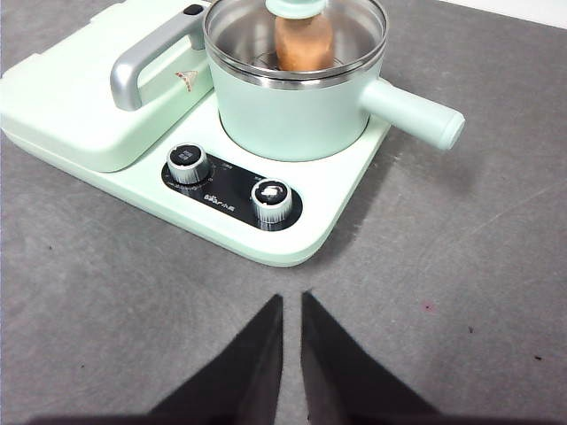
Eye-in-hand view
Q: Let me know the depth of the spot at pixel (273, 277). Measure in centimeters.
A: 36 cm
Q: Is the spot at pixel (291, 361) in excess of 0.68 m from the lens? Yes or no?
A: No
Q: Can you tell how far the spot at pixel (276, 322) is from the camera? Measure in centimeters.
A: 10 cm
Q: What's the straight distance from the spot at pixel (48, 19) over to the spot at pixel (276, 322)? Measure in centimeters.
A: 71 cm
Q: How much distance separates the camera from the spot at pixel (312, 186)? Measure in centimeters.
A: 35 cm
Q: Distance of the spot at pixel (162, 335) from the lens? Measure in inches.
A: 13 in
